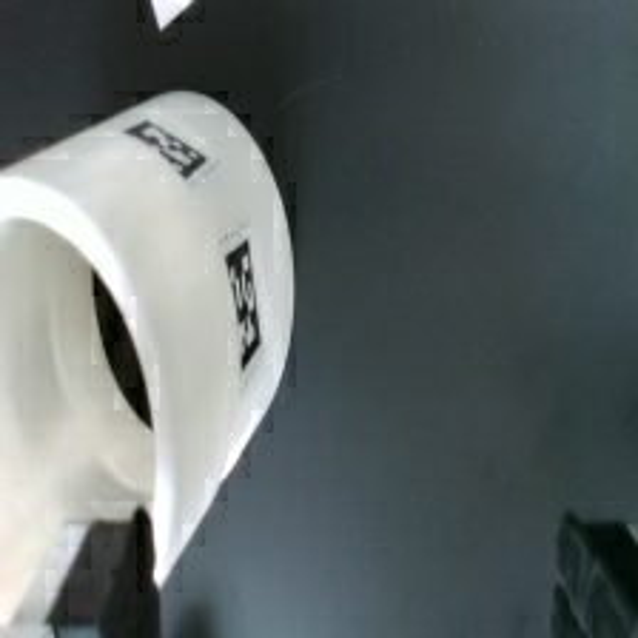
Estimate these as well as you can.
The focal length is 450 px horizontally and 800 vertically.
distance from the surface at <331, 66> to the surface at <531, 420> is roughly five inches
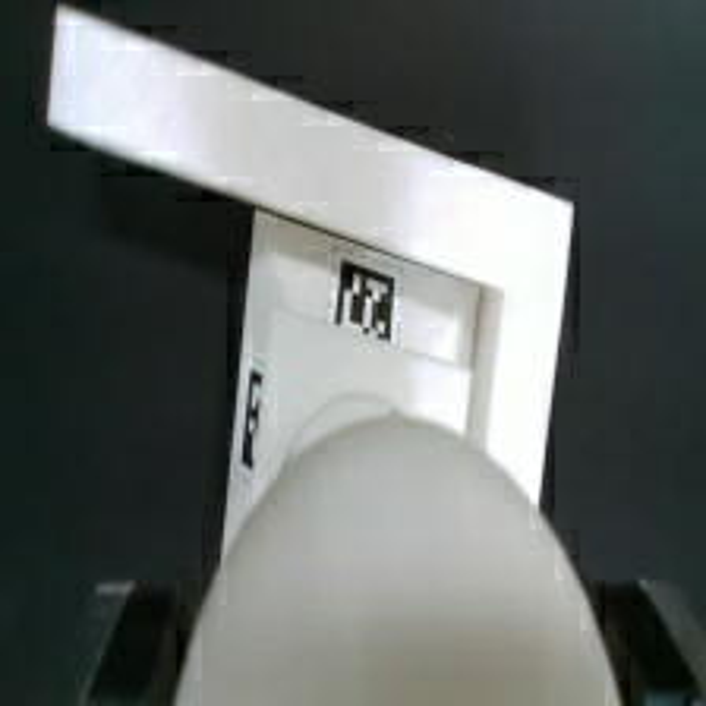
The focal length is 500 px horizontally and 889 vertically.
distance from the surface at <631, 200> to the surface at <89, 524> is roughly nine inches
